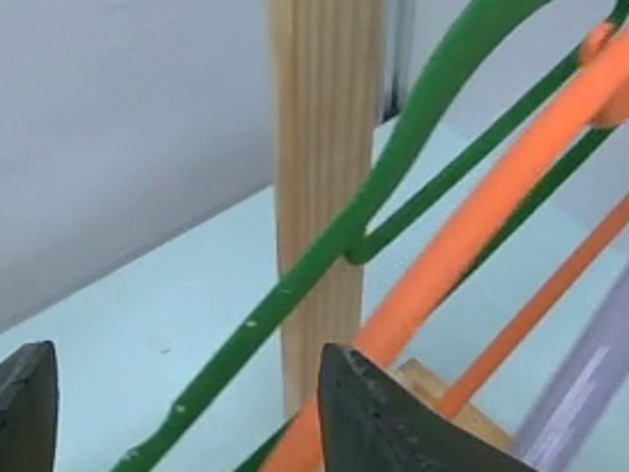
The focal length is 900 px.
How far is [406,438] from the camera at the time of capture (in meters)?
0.103

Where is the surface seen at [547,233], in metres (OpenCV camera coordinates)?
(0.208, -0.002, 0.853)

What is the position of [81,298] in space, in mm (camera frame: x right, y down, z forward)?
(-211, 56, 798)

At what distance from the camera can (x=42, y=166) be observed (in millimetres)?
756

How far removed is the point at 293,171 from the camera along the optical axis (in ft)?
1.245

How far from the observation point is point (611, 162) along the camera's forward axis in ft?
2.611

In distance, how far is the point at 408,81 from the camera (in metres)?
0.974

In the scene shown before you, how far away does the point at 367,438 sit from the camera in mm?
109

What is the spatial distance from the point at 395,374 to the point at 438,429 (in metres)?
0.586

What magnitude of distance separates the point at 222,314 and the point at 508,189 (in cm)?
60.8

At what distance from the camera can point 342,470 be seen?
126mm

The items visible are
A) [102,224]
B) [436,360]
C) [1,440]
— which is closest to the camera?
[1,440]

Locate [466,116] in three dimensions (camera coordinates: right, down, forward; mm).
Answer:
(148, -119, 929)

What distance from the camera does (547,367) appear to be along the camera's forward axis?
75.4 cm

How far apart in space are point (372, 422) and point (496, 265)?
73.5 cm

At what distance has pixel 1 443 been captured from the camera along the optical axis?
3.97 inches

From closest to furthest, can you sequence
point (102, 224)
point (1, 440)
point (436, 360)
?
point (1, 440)
point (436, 360)
point (102, 224)

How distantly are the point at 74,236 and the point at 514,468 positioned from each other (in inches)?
30.56

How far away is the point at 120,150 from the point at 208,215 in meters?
0.152

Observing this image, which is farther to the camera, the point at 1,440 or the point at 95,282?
the point at 95,282

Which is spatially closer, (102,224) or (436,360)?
(436,360)

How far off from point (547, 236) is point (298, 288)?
638mm
